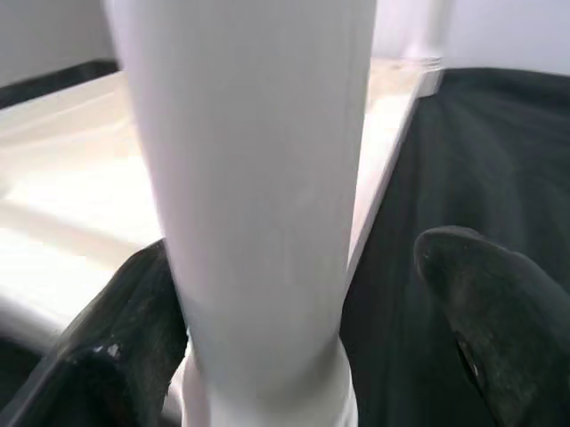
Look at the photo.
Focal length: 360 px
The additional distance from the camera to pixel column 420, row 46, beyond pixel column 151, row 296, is 40.7 cm.
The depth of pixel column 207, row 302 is 6.6 cm.
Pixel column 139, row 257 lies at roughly 6.8 cm from the camera.
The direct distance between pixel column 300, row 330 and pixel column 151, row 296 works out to 2.8 cm.
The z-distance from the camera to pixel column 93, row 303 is 6.2 cm.
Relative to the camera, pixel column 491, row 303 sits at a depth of 6.7 cm.
